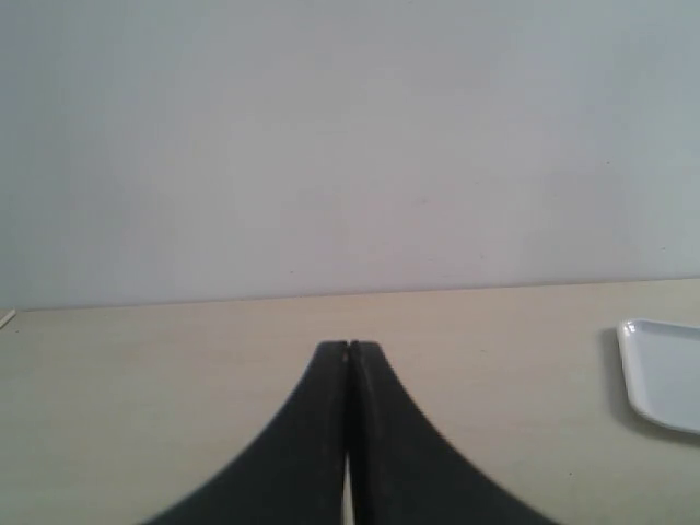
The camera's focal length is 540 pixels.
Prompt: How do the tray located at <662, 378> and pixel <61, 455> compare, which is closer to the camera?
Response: Pixel <61, 455>.

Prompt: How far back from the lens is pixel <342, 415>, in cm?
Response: 9.1cm.

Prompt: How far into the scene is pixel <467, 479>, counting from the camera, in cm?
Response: 6.9cm.

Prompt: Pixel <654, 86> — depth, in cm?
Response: 60.7cm.

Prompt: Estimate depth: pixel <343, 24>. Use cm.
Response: 55.8cm.

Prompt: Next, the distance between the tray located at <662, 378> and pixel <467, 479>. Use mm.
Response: 535mm.

